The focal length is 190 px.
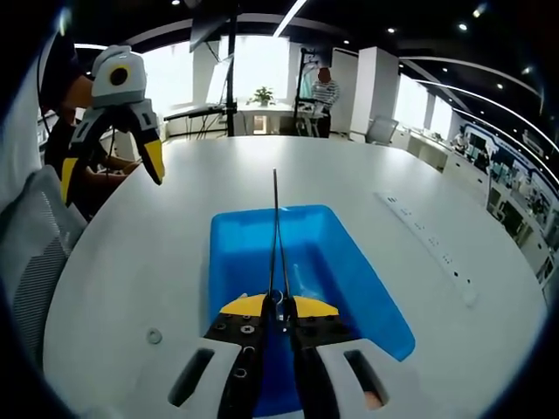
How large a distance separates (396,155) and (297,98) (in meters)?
1.300

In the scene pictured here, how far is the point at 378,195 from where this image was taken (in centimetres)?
34.0

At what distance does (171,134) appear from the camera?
3.621 m

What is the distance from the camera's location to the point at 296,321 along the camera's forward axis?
76 mm

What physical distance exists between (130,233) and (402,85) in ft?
17.589

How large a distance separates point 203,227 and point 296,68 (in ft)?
14.521

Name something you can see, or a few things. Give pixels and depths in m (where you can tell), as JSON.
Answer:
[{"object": "container", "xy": [349, 279], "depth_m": 0.150}, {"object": "washer", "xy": [155, 335], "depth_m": 0.108}, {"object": "tweezers", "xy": [275, 223]}]

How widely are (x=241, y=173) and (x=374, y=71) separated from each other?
4.232 metres

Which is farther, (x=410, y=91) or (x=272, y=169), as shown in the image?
(x=410, y=91)

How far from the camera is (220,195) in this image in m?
0.299

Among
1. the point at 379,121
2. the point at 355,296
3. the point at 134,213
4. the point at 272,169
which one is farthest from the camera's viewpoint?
the point at 379,121

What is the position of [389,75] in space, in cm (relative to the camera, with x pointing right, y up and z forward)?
(245.4, 310.5, 270.8)

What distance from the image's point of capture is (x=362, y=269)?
0.451 feet

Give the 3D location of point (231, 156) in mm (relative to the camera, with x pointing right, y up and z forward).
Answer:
(-127, 149, 455)

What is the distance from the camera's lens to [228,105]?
75.5cm

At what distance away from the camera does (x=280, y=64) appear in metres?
3.062

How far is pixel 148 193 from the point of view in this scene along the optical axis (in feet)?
0.959

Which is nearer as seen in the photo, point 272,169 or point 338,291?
point 338,291
